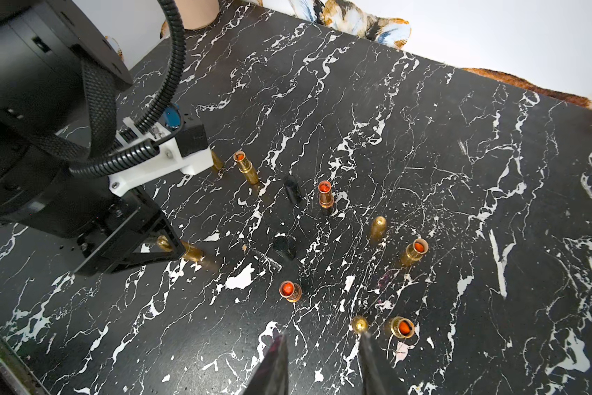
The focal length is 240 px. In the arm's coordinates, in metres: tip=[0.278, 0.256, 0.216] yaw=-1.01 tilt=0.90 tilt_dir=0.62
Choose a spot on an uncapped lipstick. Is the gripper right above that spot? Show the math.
Uncapped lipstick: at (401, 327)
Spot straight below the gripper: (337, 334)
Offset right in the image ≈ 0.064 m
Offset up in the image ≈ 0.007 m
Image right, in the arm's axes = (cos(yaw), sin(yaw)) = (cos(-1.01), sin(-1.01)) = (0.532, -0.847)
Image up, in the arm's axes = (-sin(yaw), cos(yaw)) = (0.847, 0.532)
Move = offset right × image right + offset up × image up = 0.064 × (0.532, -0.847) + 0.007 × (0.847, 0.532) = (0.040, -0.050) m
Goal = tip + move = (0.278, 0.256) + (0.040, -0.050) = (0.318, 0.206) m
Distance to move = √(0.040² + (-0.050)²) = 0.064 m
Lined up (within 0.02 m)? 0.064 ≥ 0.02, so no
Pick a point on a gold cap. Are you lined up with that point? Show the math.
Gold cap: at (360, 324)
Spot straight below the gripper: (337, 334)
Offset right in the image ≈ 0.024 m
Offset up in the image ≈ 0.011 m
Image right, in the arm's axes = (cos(yaw), sin(yaw)) = (cos(-1.01), sin(-1.01)) = (0.532, -0.847)
Image up, in the arm's axes = (-sin(yaw), cos(yaw)) = (0.847, 0.532)
Move = offset right × image right + offset up × image up = 0.024 × (0.532, -0.847) + 0.011 × (0.847, 0.532) = (0.022, -0.014) m
Goal = tip + move = (0.278, 0.256) + (0.022, -0.014) = (0.300, 0.242) m
Distance to move = √(0.022² + (-0.014)²) = 0.026 m
Lined up (within 0.02 m)? 0.026 ≥ 0.02, so no
